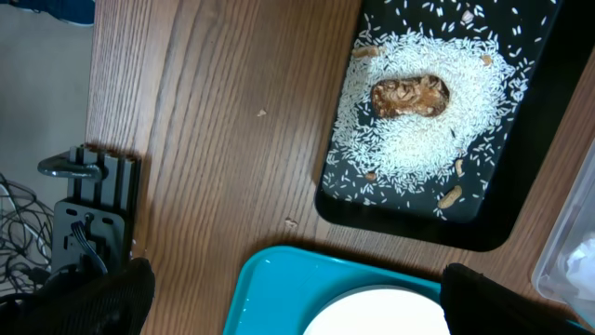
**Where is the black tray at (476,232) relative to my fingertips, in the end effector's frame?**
Move the gripper 0.183 m to the right, 0.122 m down and 0.177 m forward.

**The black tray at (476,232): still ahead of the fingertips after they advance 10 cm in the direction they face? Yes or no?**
yes

